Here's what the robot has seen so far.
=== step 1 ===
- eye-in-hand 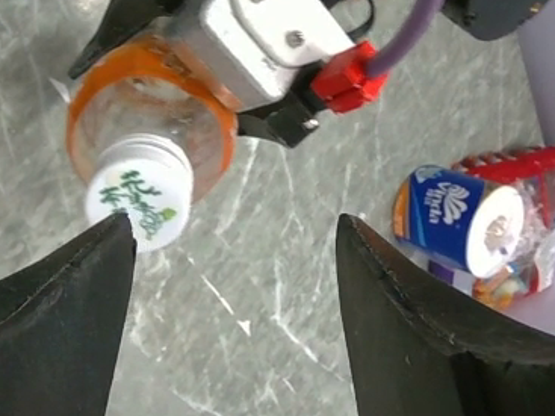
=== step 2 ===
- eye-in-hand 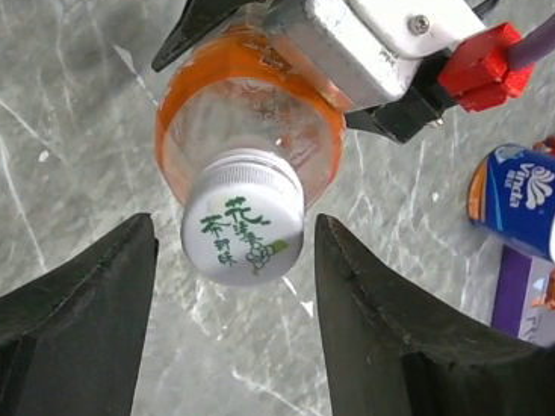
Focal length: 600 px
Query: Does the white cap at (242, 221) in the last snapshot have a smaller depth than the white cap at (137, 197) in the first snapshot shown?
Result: Yes.
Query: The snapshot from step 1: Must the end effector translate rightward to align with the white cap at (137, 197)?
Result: No.
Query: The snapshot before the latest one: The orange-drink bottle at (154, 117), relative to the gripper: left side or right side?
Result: Left.
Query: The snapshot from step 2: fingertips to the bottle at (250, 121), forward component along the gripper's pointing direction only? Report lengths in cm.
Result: Approx. 3.3 cm.
